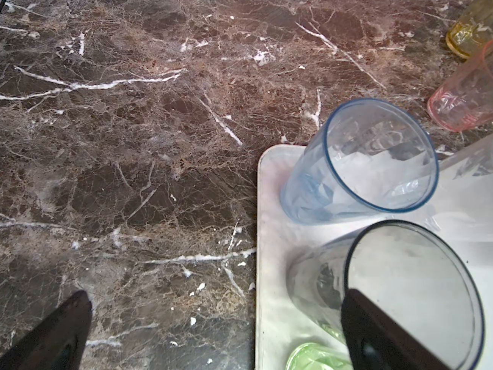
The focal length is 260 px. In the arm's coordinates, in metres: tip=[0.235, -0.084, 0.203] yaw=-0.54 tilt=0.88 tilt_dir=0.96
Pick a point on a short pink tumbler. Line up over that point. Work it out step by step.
Short pink tumbler: pixel (490, 74)
Where the gripper would land: (195, 287)
Error right in the image ≈ 0.324 m
Error up in the image ≈ 0.202 m
Image right, in the arm's axes = (cos(yaw), sin(yaw)) = (cos(-0.54), sin(-0.54)) = (0.858, -0.514)
Image up, in the arm's axes = (-sin(yaw), cos(yaw)) = (0.514, 0.858)
Move = error right × image right + error up × image up = 0.324 × (0.858, -0.514) + 0.202 × (0.514, 0.858) = (0.382, 0.007) m
Target = tip + move = (0.235, -0.084) + (0.382, 0.007) = (0.617, -0.077) m
Distance to move = √(0.382² + 0.007²) = 0.382 m
Lined up already (within 0.02 m)? 0.382 ≥ 0.02, so no
